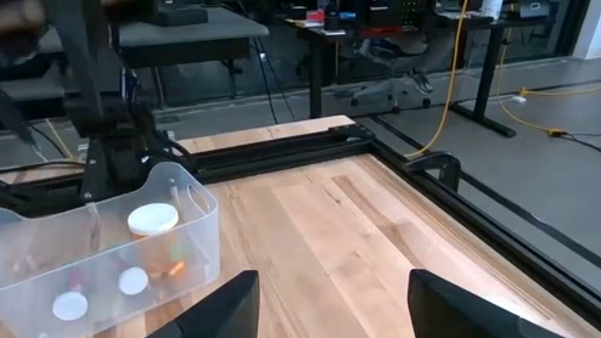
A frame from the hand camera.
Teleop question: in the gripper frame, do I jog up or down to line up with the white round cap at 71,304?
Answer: Move the gripper down.
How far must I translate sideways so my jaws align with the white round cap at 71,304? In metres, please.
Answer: My estimate is 0.196 metres left.
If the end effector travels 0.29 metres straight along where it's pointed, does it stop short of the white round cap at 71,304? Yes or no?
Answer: No.
